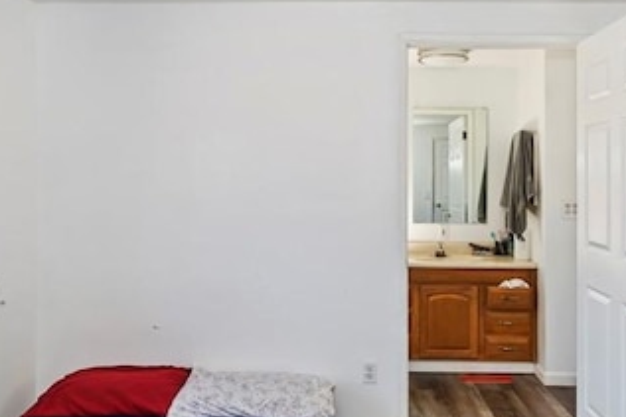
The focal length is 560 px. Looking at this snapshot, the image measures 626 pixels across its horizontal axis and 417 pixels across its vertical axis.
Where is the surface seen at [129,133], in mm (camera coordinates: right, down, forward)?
(-1059, -444, 3300)

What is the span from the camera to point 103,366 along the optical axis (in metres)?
3.33

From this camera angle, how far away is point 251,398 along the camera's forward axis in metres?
2.93

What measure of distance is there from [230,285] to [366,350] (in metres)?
0.87

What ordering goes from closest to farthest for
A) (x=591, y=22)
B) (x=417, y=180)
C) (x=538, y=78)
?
(x=591, y=22) < (x=538, y=78) < (x=417, y=180)

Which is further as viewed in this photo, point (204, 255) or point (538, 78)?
point (538, 78)

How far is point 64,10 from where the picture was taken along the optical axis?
328 centimetres

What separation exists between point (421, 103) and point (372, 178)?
1.93m

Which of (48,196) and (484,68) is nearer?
(48,196)

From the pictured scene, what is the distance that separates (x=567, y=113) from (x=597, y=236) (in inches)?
57.6

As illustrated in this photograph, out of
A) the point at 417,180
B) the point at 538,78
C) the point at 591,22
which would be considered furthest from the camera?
the point at 417,180

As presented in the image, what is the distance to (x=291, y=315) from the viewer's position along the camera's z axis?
329 centimetres

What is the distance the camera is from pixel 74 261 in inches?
132

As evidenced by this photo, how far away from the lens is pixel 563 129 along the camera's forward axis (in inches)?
157

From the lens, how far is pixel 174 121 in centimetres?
328

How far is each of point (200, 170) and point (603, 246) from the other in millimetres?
2206

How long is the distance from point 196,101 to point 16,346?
1658mm

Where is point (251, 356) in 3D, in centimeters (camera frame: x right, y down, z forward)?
(-34, 84, 331)

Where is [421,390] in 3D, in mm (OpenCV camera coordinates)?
(776, 1271, 4029)

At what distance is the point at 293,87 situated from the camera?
3.22m

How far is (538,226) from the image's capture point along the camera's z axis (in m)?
4.18

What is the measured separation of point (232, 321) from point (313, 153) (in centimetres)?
107

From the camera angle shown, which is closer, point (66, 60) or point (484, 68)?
point (66, 60)
